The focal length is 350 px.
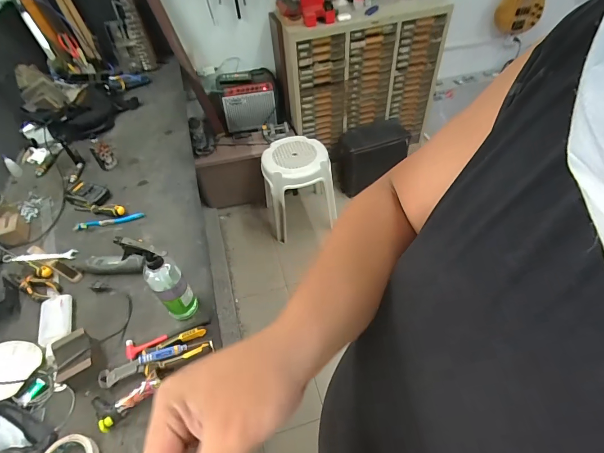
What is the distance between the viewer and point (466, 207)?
250mm

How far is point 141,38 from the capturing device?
1662mm

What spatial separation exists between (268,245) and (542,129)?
162.1cm

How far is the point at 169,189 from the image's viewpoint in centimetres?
106.6

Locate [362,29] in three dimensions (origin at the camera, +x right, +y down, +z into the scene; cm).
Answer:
(28.5, -92.2, 161.6)

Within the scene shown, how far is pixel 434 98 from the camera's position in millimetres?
2213

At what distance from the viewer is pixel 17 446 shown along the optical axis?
2.020ft

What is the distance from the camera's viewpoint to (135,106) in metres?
1.473

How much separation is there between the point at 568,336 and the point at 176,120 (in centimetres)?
133.9

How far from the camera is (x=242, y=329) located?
1593mm

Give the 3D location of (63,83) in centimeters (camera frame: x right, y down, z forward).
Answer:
(-100.2, -60.1, 145.5)

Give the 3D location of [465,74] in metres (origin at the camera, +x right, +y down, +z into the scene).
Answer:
(1.059, -0.986, 2.245)

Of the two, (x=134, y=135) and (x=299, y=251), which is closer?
(x=134, y=135)

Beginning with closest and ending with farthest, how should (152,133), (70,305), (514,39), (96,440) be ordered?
(96,440) < (70,305) < (152,133) < (514,39)

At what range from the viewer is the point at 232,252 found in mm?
1788

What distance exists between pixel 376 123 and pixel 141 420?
1798 millimetres

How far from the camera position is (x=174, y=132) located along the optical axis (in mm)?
1246

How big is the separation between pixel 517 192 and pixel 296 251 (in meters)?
1.563

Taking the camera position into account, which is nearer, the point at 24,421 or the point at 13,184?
the point at 24,421

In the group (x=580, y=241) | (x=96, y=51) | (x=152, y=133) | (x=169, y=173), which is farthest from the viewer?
(x=96, y=51)

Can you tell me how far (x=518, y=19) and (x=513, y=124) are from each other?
2.487 metres

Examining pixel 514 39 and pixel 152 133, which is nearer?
pixel 152 133

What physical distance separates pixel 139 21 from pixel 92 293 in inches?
57.03
